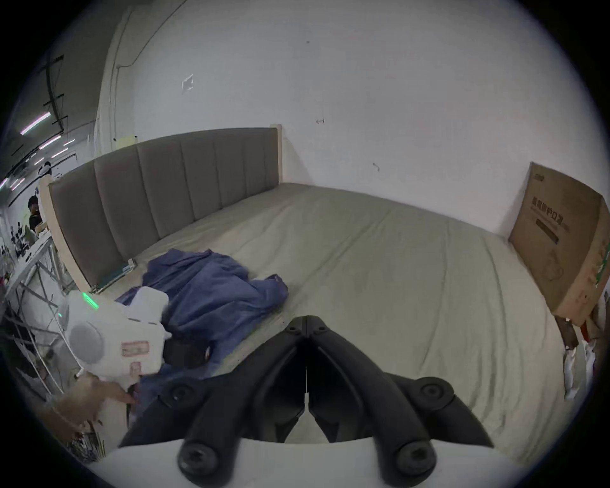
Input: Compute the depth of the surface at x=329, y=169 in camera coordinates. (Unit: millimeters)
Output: 981
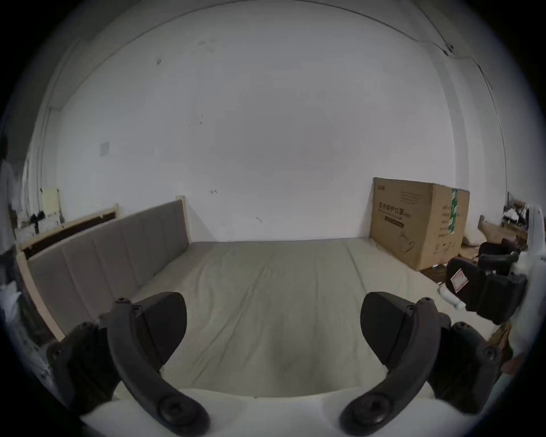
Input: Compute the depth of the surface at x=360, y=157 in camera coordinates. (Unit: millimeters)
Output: 1075
